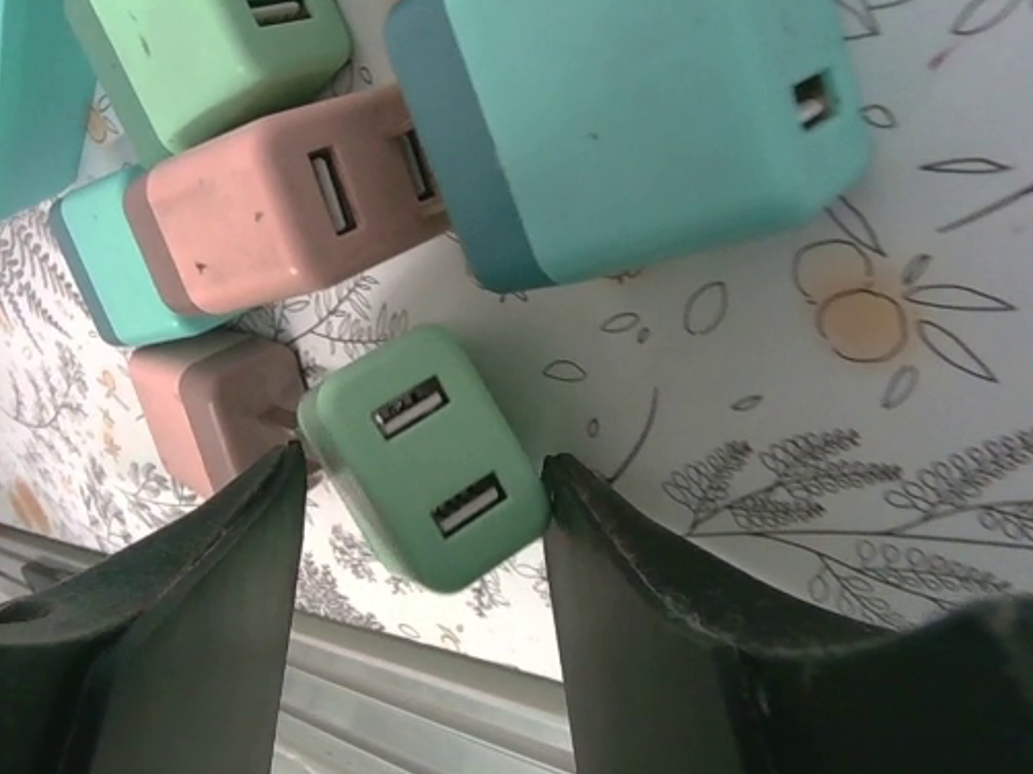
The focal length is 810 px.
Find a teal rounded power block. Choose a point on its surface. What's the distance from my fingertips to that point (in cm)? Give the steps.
Where the fingertips would meet: pixel (422, 471), depth ≈ 14.9 cm
Teal rounded power block: pixel (636, 101), depth ≈ 8.4 cm
Ahead = object depth − fingertip depth = 8.4 − 14.9 = -6.5 cm
Right of the fingertips ≈ 2.3 cm
Down from the fingertips ≈ -4.7 cm
Straight-line distance = √(ahead² + right² + down²) = √((-6.5)² + 2.3² + (-4.7)²) = 8.3 cm
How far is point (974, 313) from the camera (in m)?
0.094
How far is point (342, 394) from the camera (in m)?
0.131
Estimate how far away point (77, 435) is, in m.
0.361
